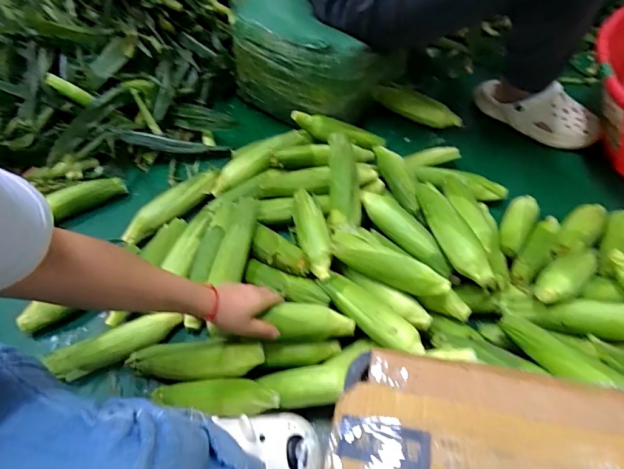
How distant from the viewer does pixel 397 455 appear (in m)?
0.38

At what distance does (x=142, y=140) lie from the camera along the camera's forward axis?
3.041 ft

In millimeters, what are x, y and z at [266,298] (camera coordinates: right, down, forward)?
(-68, 97, 633)

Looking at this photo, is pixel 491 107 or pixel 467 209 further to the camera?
pixel 491 107

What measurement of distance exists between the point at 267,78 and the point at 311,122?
0.16 m

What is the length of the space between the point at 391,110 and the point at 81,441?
0.96 m

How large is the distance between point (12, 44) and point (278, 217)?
706 mm

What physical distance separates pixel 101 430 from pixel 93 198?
76.0 cm

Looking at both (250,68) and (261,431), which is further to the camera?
(250,68)

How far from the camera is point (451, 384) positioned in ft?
1.36

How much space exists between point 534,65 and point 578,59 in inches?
16.29

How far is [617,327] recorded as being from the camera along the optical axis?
642 mm

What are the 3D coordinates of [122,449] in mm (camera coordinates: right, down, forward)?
(-113, 128, 249)

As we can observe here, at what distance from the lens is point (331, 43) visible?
0.82m

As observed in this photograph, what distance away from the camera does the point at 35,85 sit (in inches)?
34.74

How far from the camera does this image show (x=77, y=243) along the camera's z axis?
0.43 meters

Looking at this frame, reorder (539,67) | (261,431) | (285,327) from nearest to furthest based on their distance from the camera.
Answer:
(261,431) → (285,327) → (539,67)

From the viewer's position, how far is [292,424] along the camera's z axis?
1.929 feet

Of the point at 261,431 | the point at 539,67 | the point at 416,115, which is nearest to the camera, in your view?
the point at 261,431

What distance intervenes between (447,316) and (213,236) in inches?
17.03

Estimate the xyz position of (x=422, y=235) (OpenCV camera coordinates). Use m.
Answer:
(0.194, 0.002, 0.736)

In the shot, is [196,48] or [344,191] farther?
[196,48]

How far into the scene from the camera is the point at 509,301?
2.350ft
